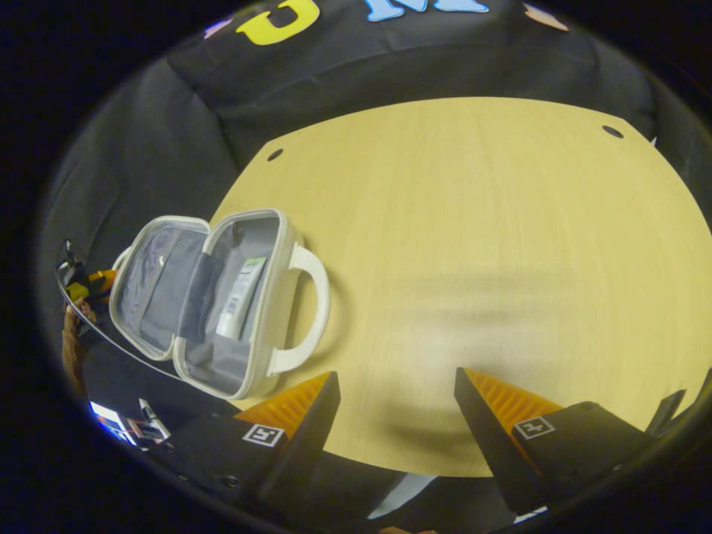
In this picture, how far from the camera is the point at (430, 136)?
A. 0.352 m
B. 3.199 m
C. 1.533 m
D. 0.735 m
A
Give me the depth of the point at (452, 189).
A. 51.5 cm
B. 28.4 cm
B
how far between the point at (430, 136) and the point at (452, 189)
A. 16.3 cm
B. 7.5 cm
A
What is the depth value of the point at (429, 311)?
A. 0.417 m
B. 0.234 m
B
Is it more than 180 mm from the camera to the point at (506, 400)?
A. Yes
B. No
B
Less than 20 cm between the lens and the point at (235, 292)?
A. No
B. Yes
A
